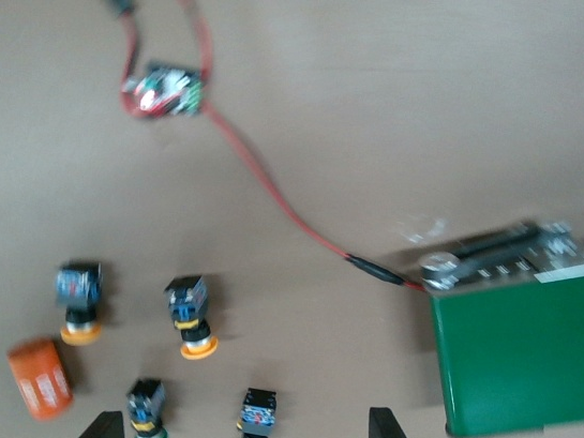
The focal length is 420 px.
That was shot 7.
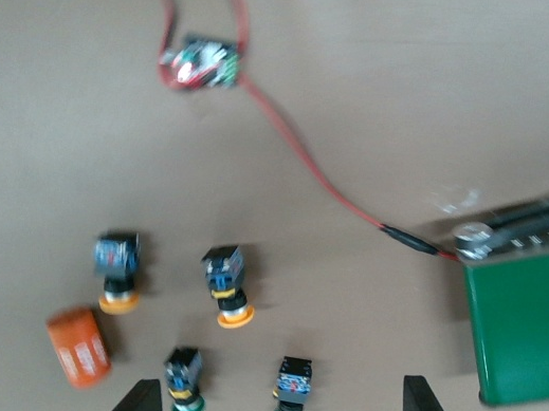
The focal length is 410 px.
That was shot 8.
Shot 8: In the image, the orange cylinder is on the left.
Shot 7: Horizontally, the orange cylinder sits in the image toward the left.
